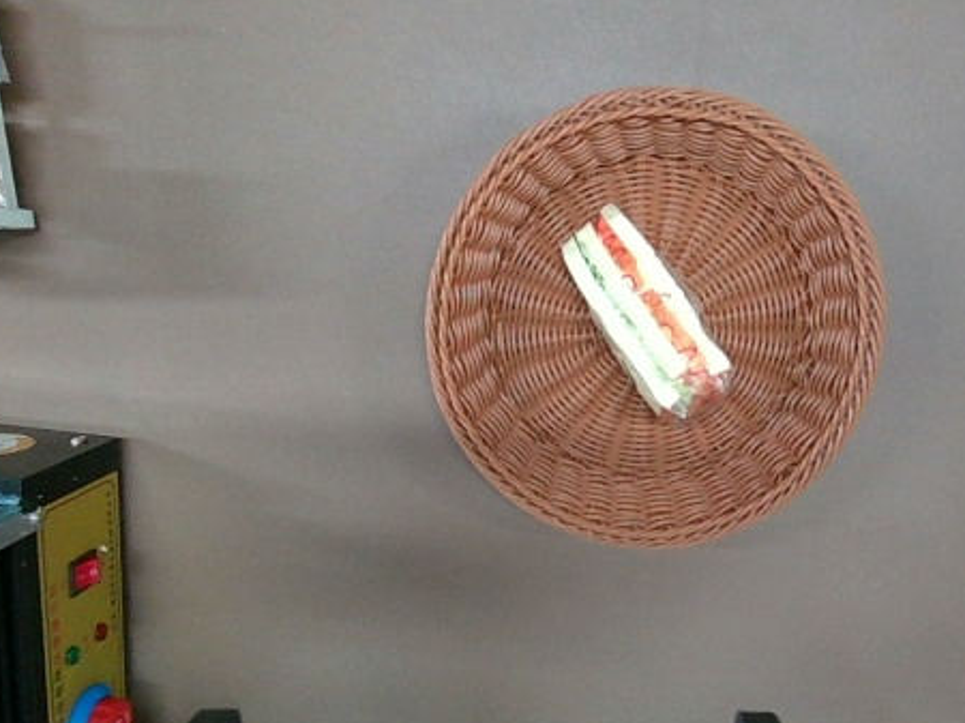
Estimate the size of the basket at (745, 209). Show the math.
Actual size ≈ 29.1 cm
Opposite edges: (655, 89), (655, 546)
Size in pixels = 546 - 89 = 457 px
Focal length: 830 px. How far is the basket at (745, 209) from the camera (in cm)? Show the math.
Distance = focal length · actual size / size in pixels = 830 · 29.1 / 457 = 52.9 cm
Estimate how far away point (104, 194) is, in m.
0.579
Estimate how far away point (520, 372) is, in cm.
58.8
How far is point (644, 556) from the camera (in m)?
0.631
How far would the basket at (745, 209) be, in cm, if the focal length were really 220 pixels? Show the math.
Distance = focal length · actual size / size in pixels = 220 · 29.1 / 457 = 14.0 cm
